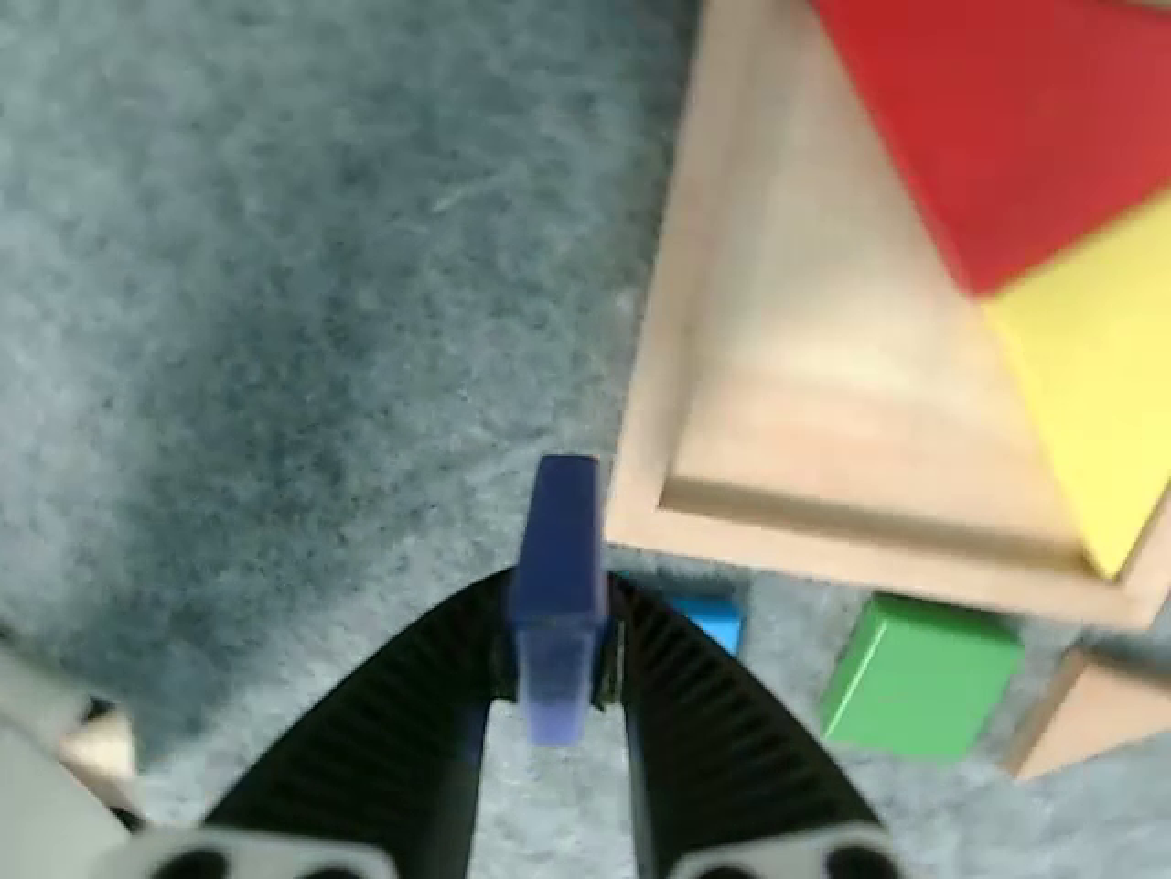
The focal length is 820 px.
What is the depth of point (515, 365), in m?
0.165
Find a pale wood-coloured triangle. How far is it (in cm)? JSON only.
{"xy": [1100, 705], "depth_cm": 19.0}
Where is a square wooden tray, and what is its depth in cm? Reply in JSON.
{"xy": [827, 425], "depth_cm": 16.9}
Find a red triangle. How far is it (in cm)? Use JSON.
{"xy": [1021, 110], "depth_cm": 13.9}
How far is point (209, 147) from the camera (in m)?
0.148
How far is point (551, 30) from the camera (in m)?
0.142
